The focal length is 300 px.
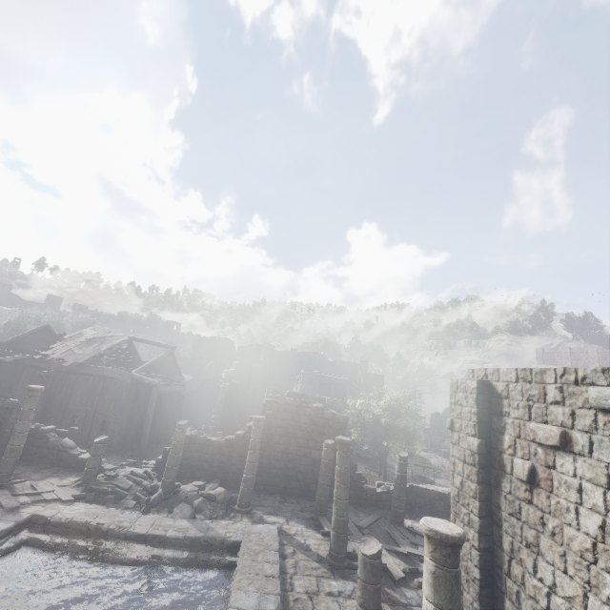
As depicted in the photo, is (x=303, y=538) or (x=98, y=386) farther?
(x=98, y=386)

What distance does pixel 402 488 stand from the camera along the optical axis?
14.2m

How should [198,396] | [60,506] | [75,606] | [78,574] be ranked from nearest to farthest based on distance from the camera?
[75,606] → [78,574] → [60,506] → [198,396]

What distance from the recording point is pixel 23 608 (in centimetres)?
717

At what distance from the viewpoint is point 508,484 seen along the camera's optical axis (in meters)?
7.00

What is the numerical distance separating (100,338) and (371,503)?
26.9 meters

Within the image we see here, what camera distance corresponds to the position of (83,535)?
10.1 meters

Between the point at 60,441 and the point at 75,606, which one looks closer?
the point at 75,606

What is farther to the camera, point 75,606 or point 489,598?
point 75,606

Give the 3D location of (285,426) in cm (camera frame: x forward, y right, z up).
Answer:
(1692, -108, -674)

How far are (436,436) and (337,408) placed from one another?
4363 centimetres

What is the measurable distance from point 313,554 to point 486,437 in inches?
297

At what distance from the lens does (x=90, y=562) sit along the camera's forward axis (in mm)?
9234

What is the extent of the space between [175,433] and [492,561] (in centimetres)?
1225

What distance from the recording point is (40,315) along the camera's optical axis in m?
72.1

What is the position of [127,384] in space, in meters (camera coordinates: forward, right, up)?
(23.80, -13.87, -6.21)

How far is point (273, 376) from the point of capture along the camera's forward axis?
2324 inches

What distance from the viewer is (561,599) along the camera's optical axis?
5.45m

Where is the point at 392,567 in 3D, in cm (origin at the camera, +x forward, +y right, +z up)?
(1033, 295, -889)

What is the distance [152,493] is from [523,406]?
14.6 metres

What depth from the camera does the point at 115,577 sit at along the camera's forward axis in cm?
877

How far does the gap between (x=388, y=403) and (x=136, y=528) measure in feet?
71.2

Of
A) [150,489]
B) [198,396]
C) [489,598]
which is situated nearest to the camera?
[489,598]
